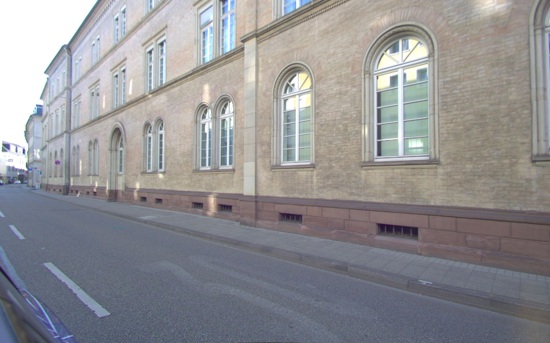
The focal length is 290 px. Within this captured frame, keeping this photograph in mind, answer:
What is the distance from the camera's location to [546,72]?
444cm

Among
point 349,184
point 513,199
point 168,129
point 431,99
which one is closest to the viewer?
point 513,199

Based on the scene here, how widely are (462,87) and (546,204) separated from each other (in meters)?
2.27

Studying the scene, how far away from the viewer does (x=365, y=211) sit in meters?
6.33

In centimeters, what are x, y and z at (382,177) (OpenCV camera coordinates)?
(242, 15, 617)

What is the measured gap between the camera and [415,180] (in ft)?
18.7

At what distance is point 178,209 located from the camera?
12.5 metres

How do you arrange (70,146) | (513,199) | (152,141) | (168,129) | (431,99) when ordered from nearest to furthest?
(513,199) → (431,99) → (168,129) → (152,141) → (70,146)

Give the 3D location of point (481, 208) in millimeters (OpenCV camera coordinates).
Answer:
(3643, 646, 4936)

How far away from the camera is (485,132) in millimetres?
4900

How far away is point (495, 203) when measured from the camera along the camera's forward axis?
4.80m

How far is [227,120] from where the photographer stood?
10813 millimetres

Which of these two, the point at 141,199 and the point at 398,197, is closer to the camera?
the point at 398,197

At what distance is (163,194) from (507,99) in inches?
511

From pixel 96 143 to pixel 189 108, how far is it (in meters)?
14.0

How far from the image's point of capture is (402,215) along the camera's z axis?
5.75 meters

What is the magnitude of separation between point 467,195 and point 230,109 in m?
7.96

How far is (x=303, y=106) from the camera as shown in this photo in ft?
26.2

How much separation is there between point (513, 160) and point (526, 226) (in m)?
1.04

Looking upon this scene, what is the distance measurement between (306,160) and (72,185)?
26533mm

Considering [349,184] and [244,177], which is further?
[244,177]

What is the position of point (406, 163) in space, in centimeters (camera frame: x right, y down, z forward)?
(275, -13, 577)

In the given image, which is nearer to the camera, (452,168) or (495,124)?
(495,124)
